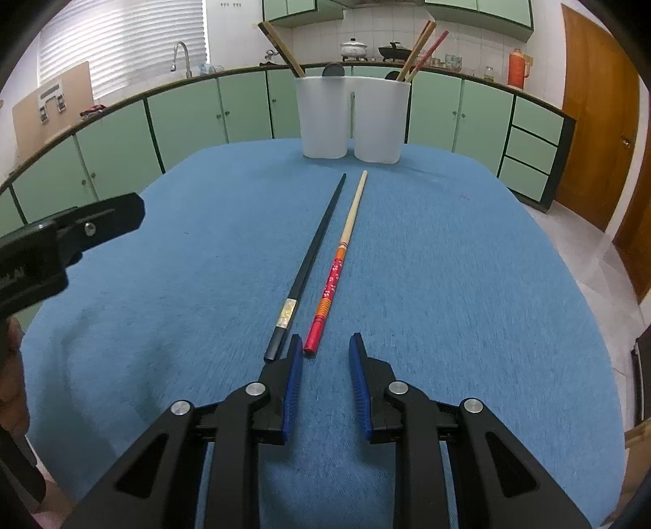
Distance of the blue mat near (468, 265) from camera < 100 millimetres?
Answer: no
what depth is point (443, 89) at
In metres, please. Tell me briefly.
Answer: Point (443, 89) appears at a camera distance of 1.190 metres.
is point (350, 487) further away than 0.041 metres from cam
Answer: yes
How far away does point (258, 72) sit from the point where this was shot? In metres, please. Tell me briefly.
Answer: The z-distance from the camera to point (258, 72) is 1.304 metres.
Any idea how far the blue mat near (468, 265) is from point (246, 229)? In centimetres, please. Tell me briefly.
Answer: From the blue mat near (468, 265) to point (246, 229) it is 18.8 centimetres.
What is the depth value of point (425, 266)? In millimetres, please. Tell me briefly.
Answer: From where the picture was taken, point (425, 266) is about 172 millimetres away.
